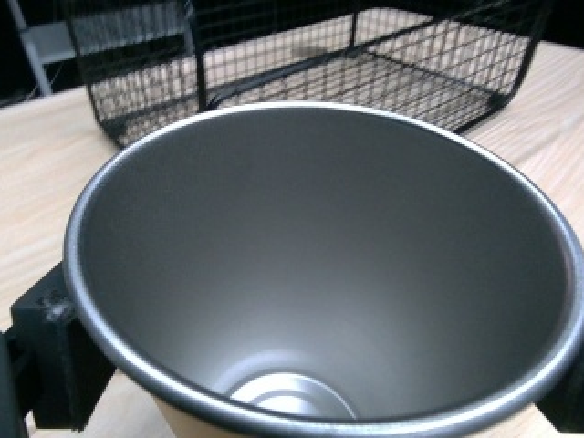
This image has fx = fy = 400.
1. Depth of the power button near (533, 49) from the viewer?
Power button not found.
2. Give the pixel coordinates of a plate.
Not found.
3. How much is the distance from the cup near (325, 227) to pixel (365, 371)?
43 mm.
